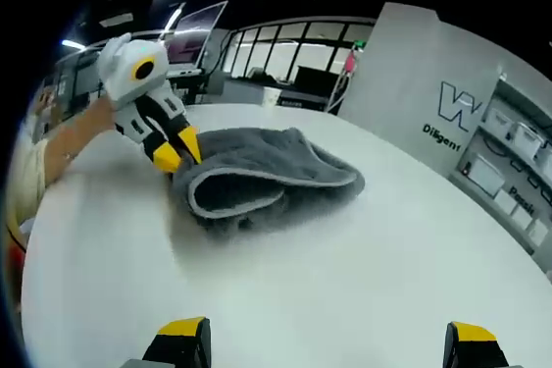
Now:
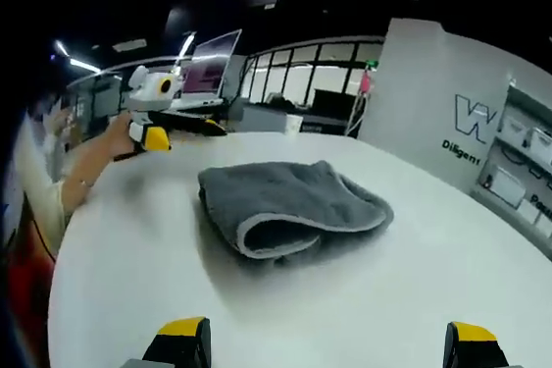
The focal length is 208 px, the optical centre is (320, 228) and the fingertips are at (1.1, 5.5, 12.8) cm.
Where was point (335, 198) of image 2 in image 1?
[304, 163]
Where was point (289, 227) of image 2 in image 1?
[248, 182]
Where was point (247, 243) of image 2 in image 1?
[200, 201]
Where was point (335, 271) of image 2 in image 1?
[304, 237]
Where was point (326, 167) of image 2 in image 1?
[297, 134]
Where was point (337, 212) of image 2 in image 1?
[305, 173]
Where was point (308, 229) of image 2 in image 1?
[268, 184]
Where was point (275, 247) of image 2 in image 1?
[234, 207]
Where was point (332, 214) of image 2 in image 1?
[299, 173]
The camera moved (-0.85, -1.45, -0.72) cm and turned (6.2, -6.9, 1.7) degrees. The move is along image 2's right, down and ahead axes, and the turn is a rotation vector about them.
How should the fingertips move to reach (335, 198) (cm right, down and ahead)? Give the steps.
Match in image 1: (304, 163)
Lens distortion: too large to triangulate
Estimated depth ≈ 27.1 cm
Right of the camera = (x - centre x) × depth / focal length = (335 - 320) × 27.1 / 208 = 2.0 cm
Down from the camera = (y - centre y) × depth / focal length = (198 - 228) × 27.1 / 208 = -3.9 cm
From the fingertips = (right, down, depth) - fingertips = (2.0, -3.9, 27.1) - (1.1, 5.5, 12.8) = (0.9, -9.4, 14.3) cm
Is that point where the fingertips would close? no
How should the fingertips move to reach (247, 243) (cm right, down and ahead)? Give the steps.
Match in image 1: (200, 201)
Lens distortion: too large to triangulate
Estimated depth ≈ 14.7 cm
Right of the camera ≈ -5.4 cm
Down from the camera ≈ 1.1 cm
From the fingertips = (right, down, depth) - fingertips = (-5.4, 1.1, 14.7) - (1.1, 5.5, 12.8) = (-6.5, -4.4, 1.9) cm
Is that point where the fingertips would close? no
